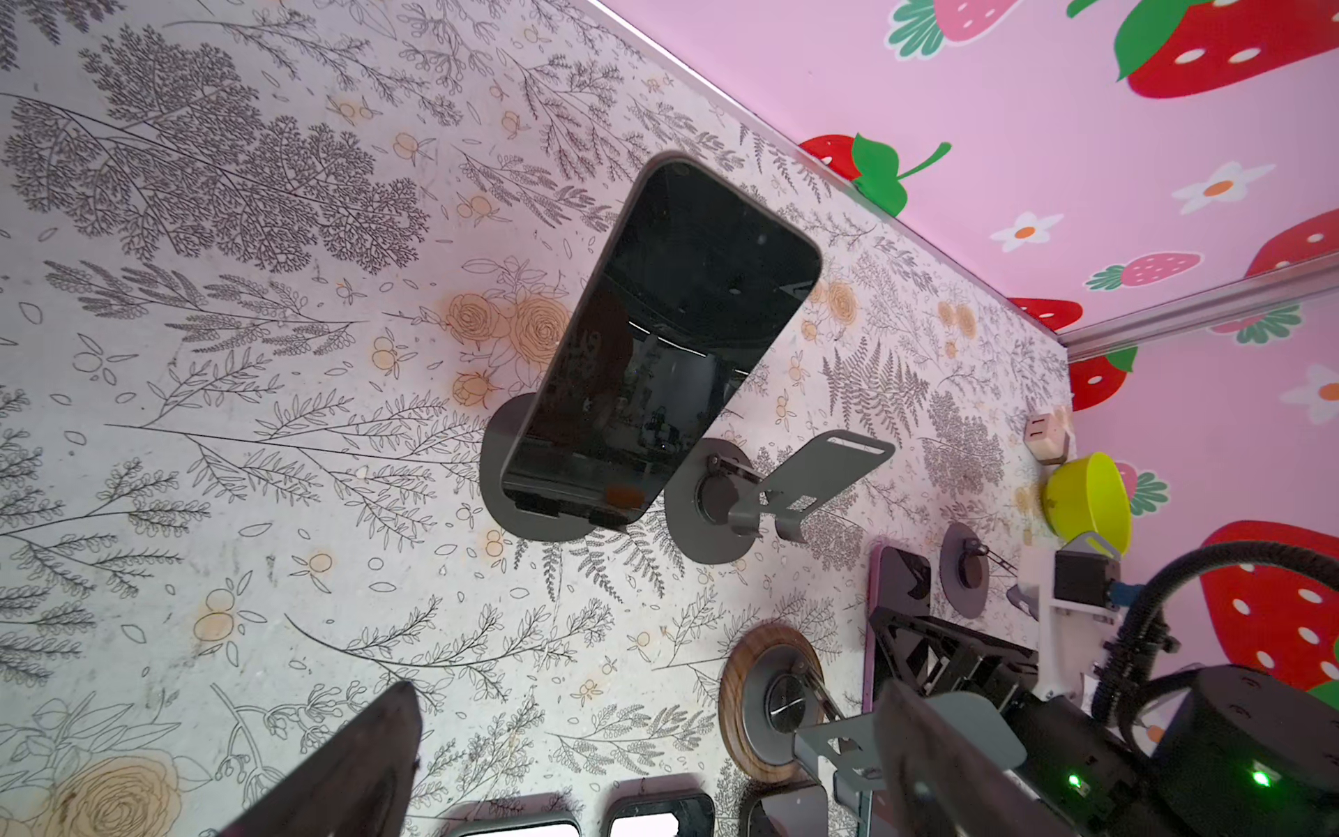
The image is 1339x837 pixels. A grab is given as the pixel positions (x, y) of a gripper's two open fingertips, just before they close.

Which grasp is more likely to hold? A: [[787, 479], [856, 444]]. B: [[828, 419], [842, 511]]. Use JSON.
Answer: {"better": "B", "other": "slips"}

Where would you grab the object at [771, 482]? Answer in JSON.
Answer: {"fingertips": [[827, 511], [829, 425]]}

